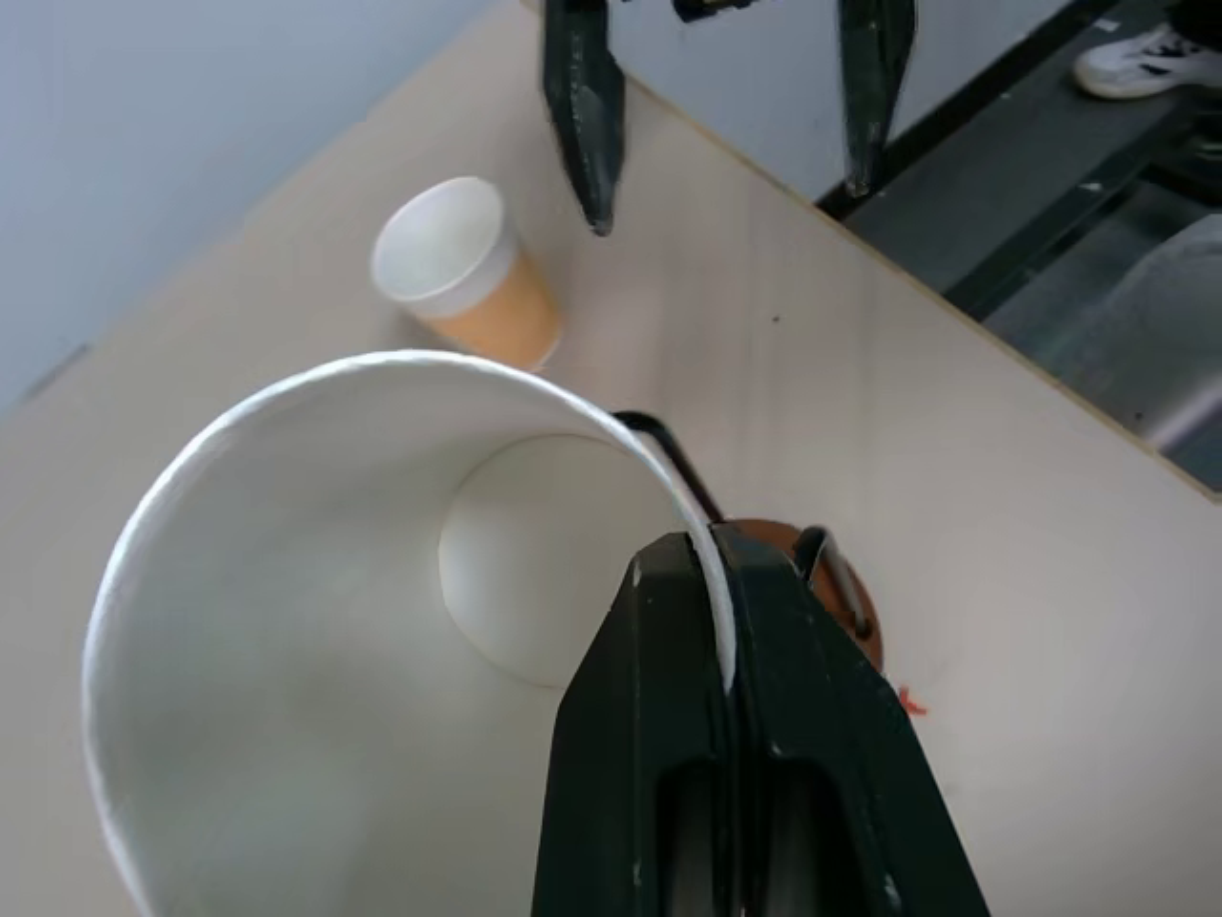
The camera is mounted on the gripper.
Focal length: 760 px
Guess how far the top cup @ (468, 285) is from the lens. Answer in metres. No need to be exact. Around 0.32 metres
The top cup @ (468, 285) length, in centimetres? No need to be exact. Around 9 centimetres
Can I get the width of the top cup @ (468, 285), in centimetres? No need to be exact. Around 6 centimetres
